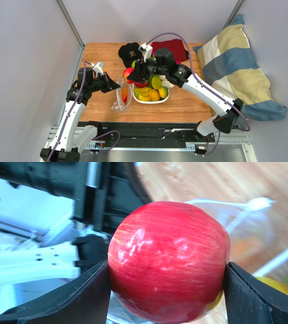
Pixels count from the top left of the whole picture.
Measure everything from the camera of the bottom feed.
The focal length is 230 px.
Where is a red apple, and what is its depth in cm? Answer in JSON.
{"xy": [169, 260], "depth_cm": 11.4}
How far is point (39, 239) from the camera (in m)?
0.779
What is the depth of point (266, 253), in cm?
43.1
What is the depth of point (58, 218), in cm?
78.5
